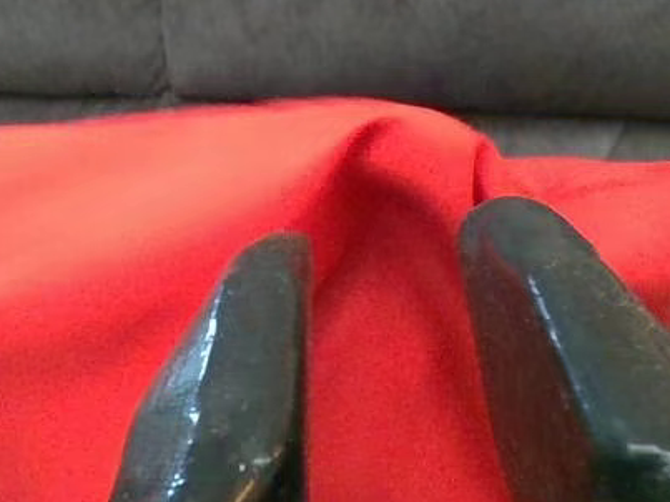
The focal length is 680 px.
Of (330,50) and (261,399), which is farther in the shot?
(330,50)

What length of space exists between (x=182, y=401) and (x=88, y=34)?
650 mm

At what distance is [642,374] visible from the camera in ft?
0.205

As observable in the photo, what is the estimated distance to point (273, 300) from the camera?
7.0 cm

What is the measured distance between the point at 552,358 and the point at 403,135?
0.066 m

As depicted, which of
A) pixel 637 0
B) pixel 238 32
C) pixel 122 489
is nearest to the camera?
pixel 122 489

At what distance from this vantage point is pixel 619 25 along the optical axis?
1.394ft

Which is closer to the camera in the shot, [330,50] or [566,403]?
[566,403]

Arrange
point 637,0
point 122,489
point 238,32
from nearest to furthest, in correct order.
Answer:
point 122,489, point 637,0, point 238,32

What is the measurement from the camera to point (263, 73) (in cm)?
55.1

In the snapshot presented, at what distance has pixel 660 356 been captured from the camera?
6.6 centimetres

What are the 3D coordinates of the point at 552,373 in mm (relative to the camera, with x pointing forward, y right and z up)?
(65, 20, -11)

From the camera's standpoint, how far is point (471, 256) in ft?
0.285

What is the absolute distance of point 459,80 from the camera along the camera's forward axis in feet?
1.592

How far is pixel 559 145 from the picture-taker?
1.538 feet

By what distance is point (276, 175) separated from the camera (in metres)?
0.123

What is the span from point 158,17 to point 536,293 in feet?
1.947

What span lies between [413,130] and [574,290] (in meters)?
0.060

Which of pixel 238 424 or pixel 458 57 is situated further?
pixel 458 57

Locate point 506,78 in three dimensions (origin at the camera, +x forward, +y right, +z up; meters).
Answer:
(0.471, 0.116, 0.119)

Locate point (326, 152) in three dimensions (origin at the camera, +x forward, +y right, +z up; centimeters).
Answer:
(12.3, -0.2, 1.8)

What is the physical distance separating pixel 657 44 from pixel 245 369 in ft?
1.434
